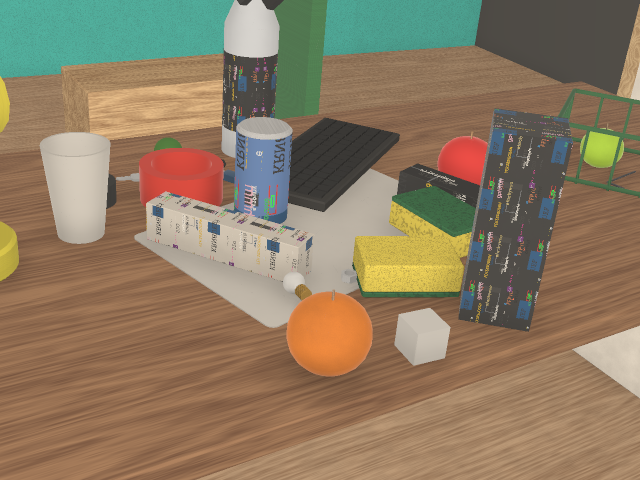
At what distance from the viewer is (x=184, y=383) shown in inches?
28.56

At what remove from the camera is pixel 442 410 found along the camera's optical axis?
2.047 metres

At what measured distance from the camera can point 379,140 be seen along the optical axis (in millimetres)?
1247

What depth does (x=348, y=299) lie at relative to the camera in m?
0.737

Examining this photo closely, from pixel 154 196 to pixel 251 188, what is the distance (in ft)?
0.419

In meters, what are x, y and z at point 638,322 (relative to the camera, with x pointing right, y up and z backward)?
(0.354, -0.092, -0.915)

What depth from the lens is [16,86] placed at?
3.969 m

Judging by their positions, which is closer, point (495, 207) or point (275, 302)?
point (495, 207)

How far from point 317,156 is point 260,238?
12.64 inches

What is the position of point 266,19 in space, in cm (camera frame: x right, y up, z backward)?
(-7.2, 29.7, -110.8)

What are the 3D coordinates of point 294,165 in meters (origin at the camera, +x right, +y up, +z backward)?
(-0.035, 0.104, -1.143)

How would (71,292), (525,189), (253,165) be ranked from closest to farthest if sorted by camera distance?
(525,189), (71,292), (253,165)

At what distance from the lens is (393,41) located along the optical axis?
5072 millimetres

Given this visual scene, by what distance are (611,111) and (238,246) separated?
925 mm

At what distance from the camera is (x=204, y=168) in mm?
1067

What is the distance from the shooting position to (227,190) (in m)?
1.090

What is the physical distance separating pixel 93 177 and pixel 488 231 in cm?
42.6

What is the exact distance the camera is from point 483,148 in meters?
1.108

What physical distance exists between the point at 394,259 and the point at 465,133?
0.549m

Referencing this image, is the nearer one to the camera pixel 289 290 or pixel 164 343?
pixel 164 343

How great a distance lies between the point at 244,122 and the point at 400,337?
336mm

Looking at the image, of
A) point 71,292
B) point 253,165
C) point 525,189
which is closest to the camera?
point 525,189
